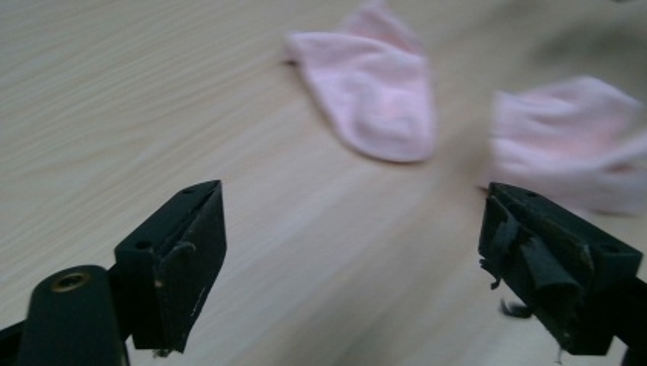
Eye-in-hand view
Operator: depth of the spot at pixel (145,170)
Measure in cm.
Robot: 18.6 cm from the camera.
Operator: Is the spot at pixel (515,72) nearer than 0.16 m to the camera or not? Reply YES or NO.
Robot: NO
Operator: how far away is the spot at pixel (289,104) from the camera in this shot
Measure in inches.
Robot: Roughly 8.5 in from the viewpoint.
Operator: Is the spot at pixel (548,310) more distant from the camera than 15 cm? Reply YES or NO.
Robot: NO
